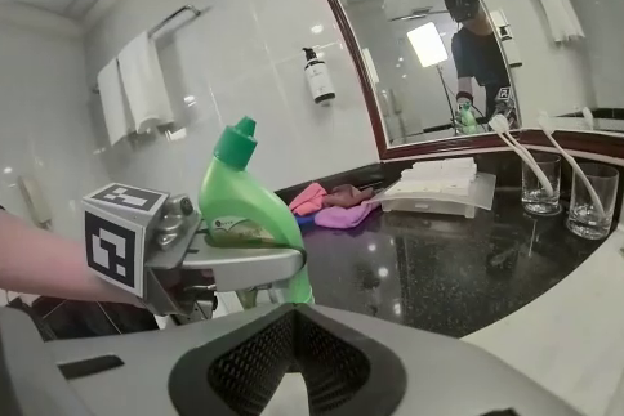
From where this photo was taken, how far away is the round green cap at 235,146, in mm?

152 mm.

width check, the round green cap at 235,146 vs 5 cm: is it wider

No.

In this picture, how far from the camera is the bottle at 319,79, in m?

0.482 m.

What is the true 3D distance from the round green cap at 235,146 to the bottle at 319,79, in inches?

18.0 in.

